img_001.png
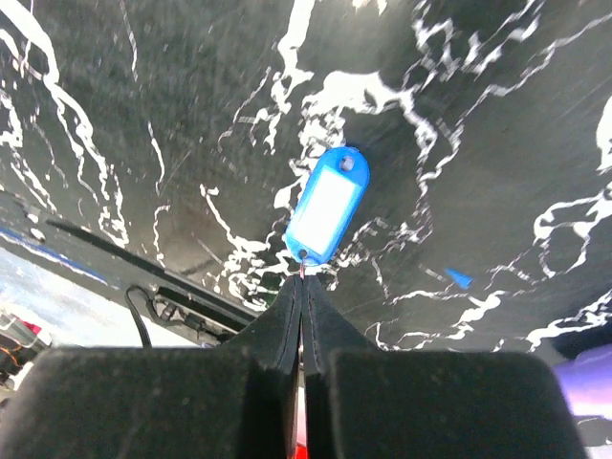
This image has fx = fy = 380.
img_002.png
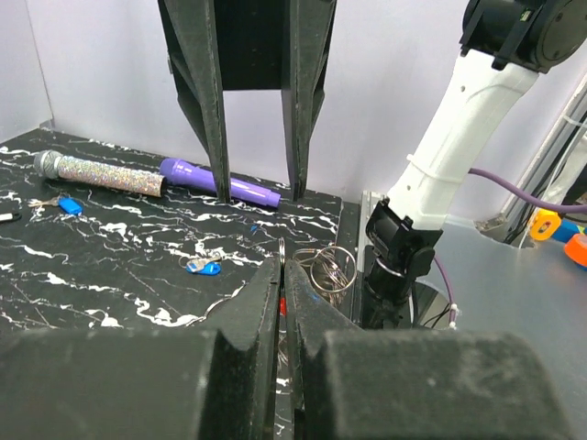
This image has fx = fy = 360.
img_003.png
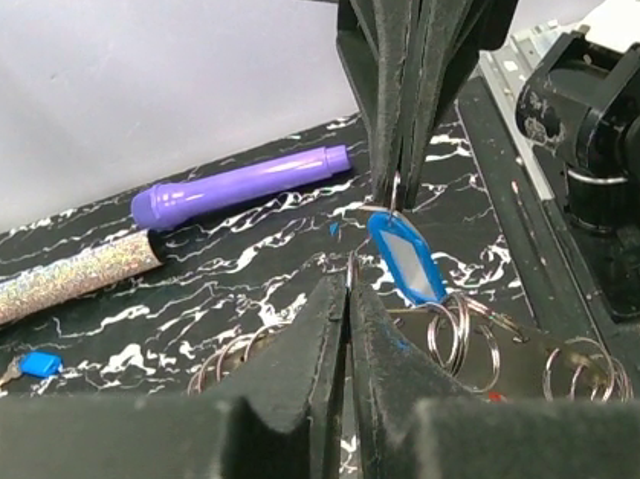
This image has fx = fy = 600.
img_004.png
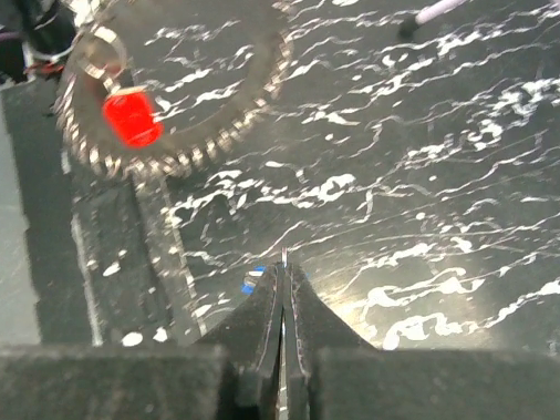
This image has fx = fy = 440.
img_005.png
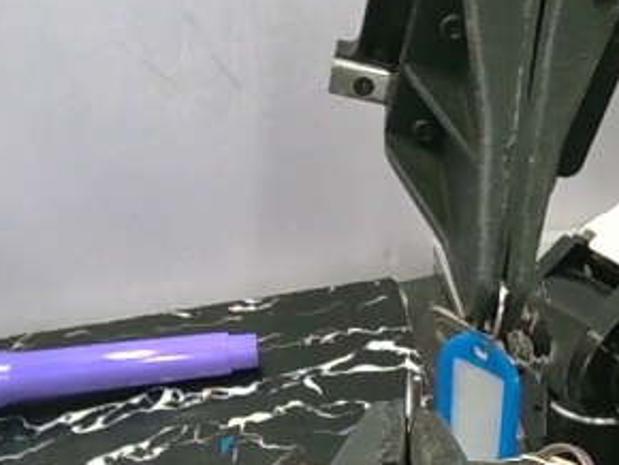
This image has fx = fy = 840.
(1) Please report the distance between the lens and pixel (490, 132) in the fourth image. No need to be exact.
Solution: It's 51 cm away.
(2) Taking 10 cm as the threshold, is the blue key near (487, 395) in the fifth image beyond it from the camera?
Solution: yes
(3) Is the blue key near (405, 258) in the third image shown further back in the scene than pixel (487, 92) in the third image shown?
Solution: no
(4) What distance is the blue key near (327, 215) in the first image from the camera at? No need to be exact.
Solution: I'd say 14 cm.
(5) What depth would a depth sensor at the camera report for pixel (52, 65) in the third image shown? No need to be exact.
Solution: Roughly 65 cm from the viewpoint.
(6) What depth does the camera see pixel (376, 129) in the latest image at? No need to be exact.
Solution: I'd estimate 67 cm.
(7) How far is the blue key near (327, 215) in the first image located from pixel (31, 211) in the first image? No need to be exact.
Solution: About 30 cm apart.
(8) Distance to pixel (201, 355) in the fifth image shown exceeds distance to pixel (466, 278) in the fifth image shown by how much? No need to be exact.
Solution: 43 cm behind.
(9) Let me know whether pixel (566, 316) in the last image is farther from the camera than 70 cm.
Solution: no
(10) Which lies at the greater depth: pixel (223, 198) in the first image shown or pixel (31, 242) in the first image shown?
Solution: It would be pixel (31, 242) in the first image shown.
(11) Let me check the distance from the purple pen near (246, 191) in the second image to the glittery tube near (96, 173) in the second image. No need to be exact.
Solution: Approximately 26 cm.
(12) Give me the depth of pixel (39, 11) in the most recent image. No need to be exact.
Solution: Looks like 61 cm.
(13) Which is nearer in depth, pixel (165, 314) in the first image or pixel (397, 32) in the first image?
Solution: Pixel (397, 32) in the first image, it seems.
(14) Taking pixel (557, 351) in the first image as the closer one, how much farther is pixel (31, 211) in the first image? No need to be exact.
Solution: Around 13 cm deeper.
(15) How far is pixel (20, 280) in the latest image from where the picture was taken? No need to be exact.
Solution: Roughly 72 cm from the viewpoint.
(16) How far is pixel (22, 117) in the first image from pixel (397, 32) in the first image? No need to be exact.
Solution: Approximately 21 cm.
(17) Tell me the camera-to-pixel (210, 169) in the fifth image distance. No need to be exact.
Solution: About 68 cm.
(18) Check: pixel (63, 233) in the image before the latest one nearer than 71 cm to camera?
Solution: yes
